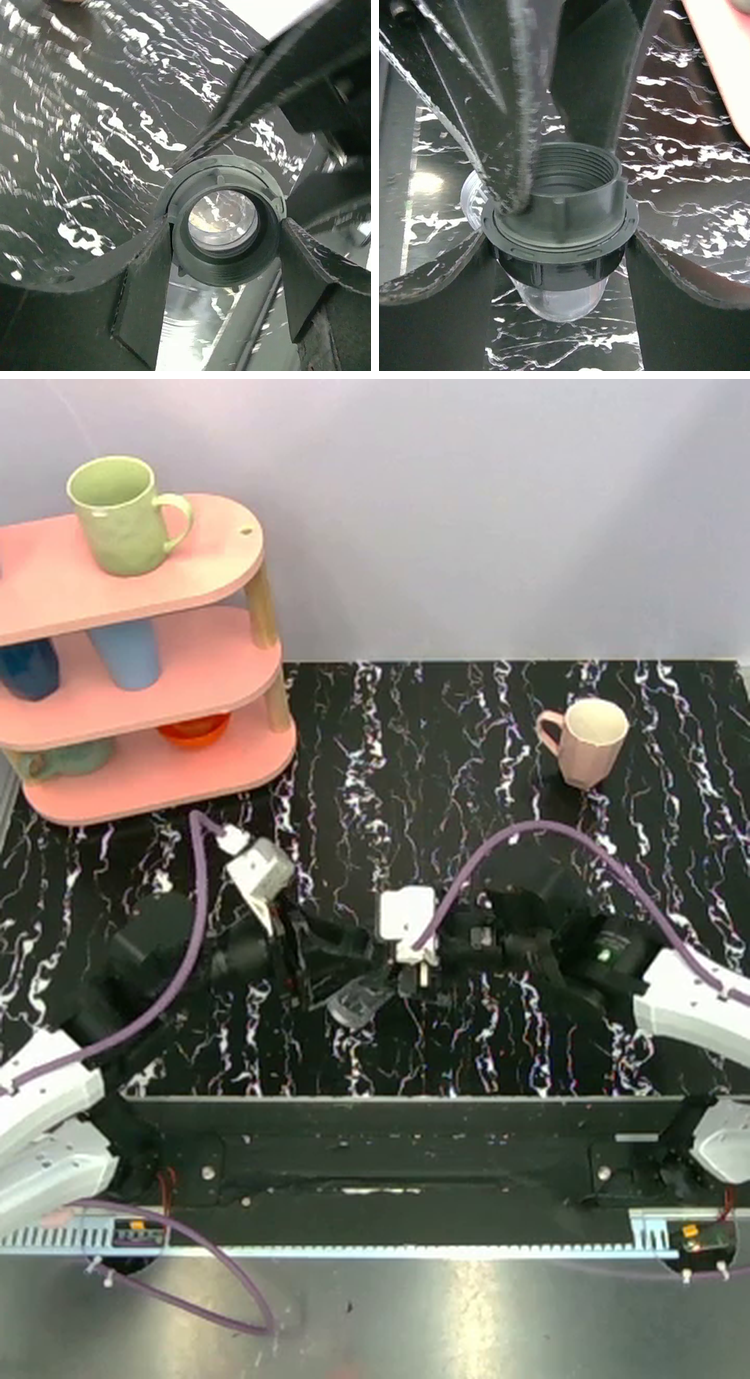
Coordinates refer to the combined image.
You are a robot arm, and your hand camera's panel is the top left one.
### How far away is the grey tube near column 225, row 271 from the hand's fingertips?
0.9 in

